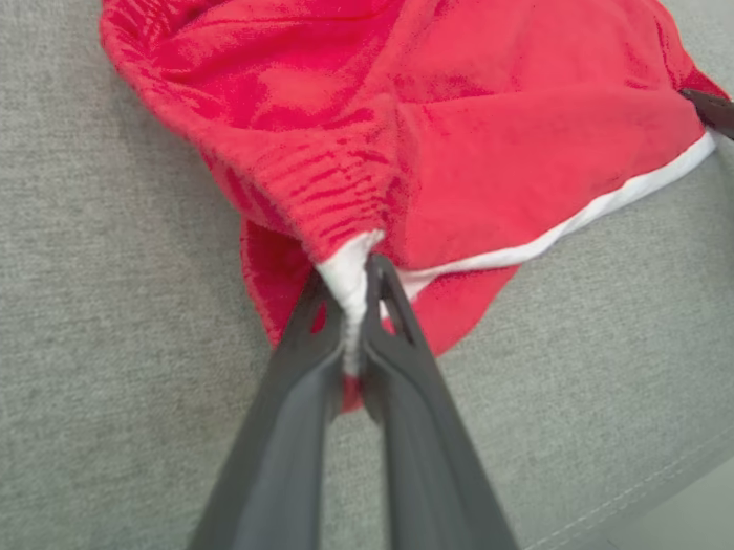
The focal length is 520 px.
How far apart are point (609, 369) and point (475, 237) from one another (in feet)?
0.258

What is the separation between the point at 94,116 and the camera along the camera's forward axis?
12.5cm

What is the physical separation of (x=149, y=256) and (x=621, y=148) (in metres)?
0.184

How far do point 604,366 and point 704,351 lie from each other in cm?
6.6

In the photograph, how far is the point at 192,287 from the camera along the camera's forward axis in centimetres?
12.7

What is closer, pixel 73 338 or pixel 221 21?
pixel 73 338

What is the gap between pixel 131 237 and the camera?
0.122 m

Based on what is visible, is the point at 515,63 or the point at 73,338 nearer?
the point at 73,338

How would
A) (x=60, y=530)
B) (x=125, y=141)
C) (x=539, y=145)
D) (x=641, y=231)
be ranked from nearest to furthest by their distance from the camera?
(x=60, y=530), (x=125, y=141), (x=539, y=145), (x=641, y=231)

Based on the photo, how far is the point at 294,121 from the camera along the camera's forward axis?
143 mm

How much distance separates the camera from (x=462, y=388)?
0.159m

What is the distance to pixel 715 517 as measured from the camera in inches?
25.47

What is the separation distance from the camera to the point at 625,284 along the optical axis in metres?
0.206

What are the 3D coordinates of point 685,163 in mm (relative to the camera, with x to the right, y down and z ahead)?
(148, -52, 239)

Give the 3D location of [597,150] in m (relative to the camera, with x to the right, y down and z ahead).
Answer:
(0.089, -0.049, 0.199)

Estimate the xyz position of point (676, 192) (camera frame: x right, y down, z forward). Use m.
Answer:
(0.143, -0.039, 0.239)

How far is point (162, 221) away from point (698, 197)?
0.244 metres

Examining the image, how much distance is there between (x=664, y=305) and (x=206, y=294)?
18.5 centimetres

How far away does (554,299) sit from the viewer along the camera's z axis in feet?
0.607

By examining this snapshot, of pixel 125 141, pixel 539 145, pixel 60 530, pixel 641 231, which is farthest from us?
pixel 641 231

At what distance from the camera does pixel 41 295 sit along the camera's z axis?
0.362 feet

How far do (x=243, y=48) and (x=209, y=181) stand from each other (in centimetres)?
4.3

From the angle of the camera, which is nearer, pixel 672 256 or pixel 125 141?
pixel 125 141
